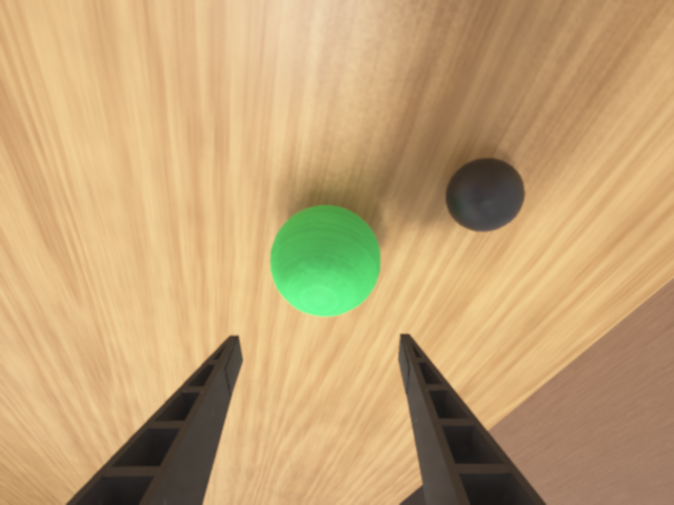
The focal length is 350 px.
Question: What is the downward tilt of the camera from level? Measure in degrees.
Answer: 50 degrees

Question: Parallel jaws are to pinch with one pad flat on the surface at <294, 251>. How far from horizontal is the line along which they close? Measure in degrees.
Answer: 38 degrees

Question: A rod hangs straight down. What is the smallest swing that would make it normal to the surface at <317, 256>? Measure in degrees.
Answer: 47 degrees

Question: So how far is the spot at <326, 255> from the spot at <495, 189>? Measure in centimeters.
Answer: 9 centimetres

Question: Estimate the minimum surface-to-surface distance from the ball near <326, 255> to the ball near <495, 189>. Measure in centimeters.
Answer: 4 centimetres

